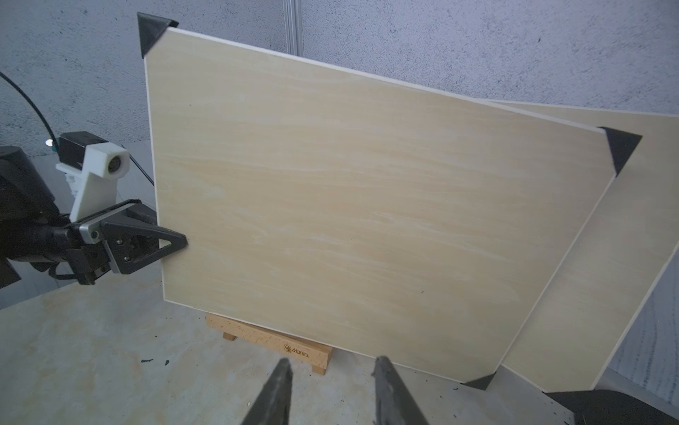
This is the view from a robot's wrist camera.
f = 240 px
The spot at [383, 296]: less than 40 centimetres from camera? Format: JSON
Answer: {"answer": true}
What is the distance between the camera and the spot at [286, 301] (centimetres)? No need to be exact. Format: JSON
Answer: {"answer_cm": 31}
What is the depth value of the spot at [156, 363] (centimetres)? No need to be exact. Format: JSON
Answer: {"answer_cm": 34}
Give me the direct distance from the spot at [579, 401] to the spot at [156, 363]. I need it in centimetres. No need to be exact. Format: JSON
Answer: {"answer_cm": 56}
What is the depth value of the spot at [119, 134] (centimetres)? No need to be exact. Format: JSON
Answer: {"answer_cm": 50}
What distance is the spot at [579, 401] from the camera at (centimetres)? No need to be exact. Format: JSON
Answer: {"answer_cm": 29}
